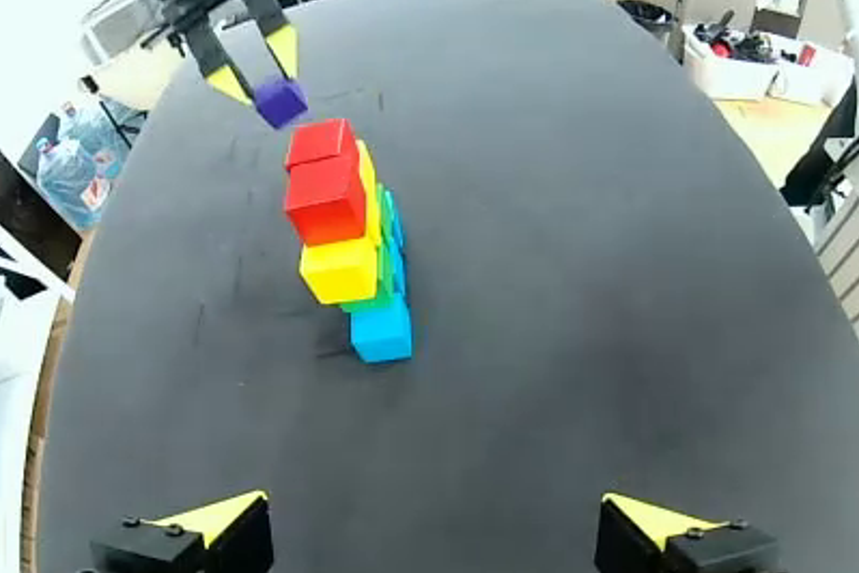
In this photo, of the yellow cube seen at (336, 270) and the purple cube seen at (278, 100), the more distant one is the purple cube.
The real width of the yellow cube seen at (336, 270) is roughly 3.6 centimeters.
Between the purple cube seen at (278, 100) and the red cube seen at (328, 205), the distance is 15.7 centimeters.
